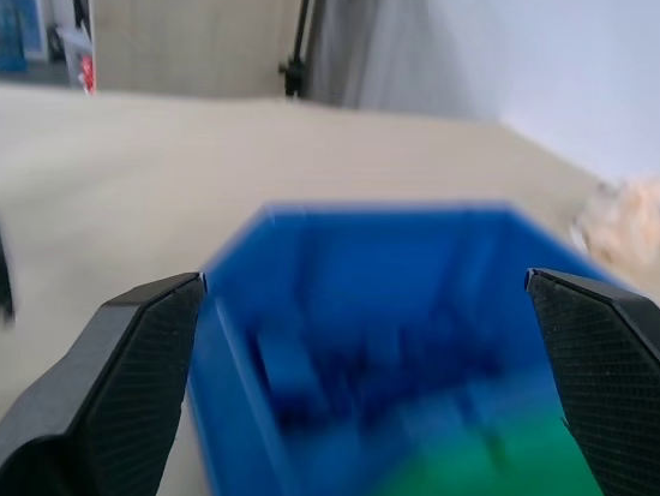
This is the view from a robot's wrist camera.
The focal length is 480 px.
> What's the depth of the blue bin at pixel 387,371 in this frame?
Approx. 22.8 cm.
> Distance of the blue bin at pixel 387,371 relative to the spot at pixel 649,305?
Approx. 16.6 cm.
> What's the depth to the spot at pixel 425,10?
Approx. 94.9 cm.
